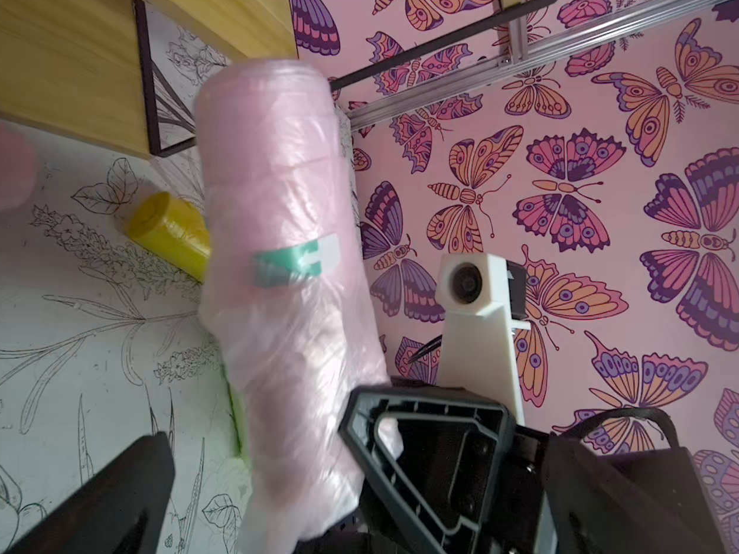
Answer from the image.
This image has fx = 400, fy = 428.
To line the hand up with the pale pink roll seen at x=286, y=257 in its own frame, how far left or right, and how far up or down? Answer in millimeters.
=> It's 22 mm to the left and 30 mm up in the gripper's frame.
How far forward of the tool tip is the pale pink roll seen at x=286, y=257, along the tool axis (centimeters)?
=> Close to 4 cm.
